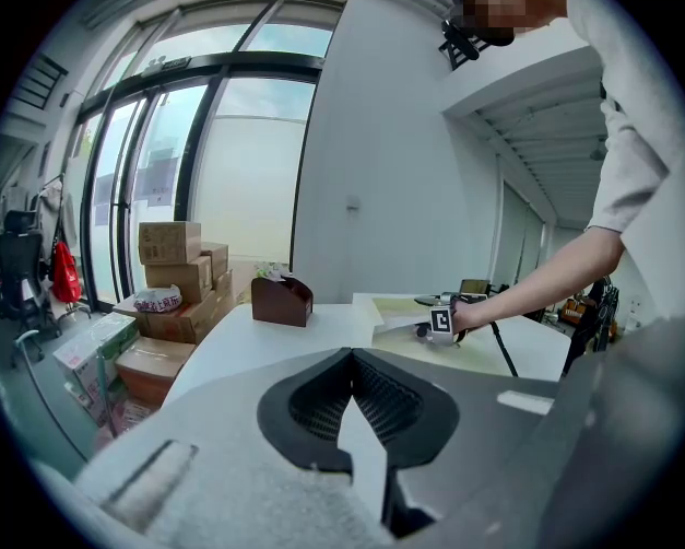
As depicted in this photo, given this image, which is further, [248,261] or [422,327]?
[248,261]

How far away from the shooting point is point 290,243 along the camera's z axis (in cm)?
118.6

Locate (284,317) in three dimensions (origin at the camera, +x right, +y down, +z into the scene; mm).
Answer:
(-155, 116, 425)

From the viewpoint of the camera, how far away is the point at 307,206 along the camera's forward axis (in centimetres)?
97.8

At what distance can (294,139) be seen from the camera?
1111 millimetres

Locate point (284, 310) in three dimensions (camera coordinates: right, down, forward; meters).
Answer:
(-0.153, 0.094, 0.421)

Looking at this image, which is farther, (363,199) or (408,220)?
(408,220)

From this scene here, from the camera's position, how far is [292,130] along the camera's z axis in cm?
108.4

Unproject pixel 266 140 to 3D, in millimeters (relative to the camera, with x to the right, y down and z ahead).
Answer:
(-639, -1092, 1054)

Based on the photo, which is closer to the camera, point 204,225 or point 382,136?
point 382,136

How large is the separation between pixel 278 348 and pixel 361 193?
41.59 inches

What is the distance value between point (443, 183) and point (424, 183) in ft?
0.770

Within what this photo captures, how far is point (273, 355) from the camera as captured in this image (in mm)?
307

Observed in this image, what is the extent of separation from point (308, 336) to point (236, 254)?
118.5cm

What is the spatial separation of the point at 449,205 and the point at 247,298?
6.574 feet

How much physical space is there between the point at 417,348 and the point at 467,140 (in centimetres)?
212.2

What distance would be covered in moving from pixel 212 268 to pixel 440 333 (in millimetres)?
1052

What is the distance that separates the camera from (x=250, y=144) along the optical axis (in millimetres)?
1031

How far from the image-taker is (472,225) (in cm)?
143.6

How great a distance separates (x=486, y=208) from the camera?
4.781 feet

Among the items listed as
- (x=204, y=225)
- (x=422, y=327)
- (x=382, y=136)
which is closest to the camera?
(x=422, y=327)

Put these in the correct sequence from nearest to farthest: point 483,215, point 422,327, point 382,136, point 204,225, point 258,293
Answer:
point 422,327 → point 258,293 → point 382,136 → point 204,225 → point 483,215

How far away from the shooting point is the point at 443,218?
4.253 feet
